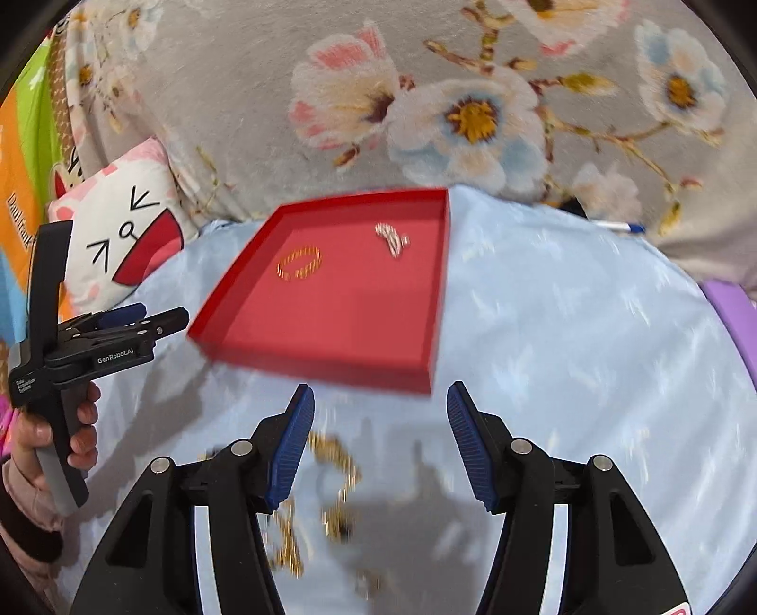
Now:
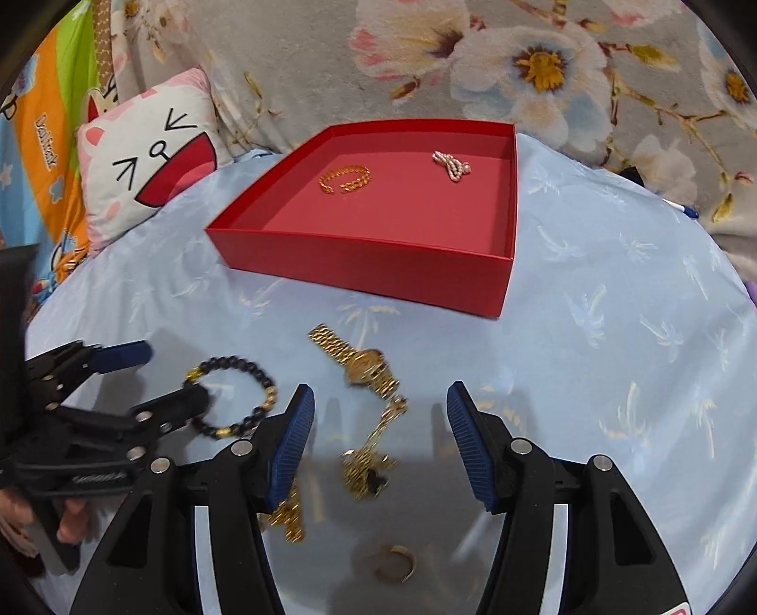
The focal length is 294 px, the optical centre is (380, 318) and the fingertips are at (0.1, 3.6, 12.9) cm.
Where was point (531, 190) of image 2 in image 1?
[465, 255]
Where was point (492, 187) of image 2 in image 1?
[429, 259]
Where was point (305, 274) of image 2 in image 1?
[273, 366]
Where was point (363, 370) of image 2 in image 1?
[328, 452]
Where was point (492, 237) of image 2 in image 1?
[427, 318]
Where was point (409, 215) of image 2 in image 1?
[356, 302]
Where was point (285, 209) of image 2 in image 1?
[249, 299]
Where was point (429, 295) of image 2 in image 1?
[373, 381]
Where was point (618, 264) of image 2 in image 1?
[550, 318]
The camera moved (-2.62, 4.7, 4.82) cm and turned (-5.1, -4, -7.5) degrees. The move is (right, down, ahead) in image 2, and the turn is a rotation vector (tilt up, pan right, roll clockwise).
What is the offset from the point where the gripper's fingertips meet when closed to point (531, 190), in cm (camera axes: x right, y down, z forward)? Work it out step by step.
In image 1: (465, 255)
Lens distortion: too large to triangulate
Estimated depth: about 25.0 cm
Right of the camera: about 15.4 cm
Down from the camera: about -13.0 cm
Offset = (right, down, depth) - fingertips = (15.4, -13.0, 25.0) - (0.1, 3.6, 12.9) = (15.3, -16.6, 12.1) cm
Between the fingers? no
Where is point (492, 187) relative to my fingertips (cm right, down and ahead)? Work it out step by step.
In image 1: (429, 259)
Lens distortion: too large to triangulate
Estimated depth: about 25.6 cm
Right of the camera: about 11.2 cm
Down from the camera: about -13.0 cm
Offset = (right, down, depth) - fingertips = (11.2, -13.0, 25.6) - (0.1, 3.6, 12.9) = (11.1, -16.6, 12.7) cm
Between the fingers? no
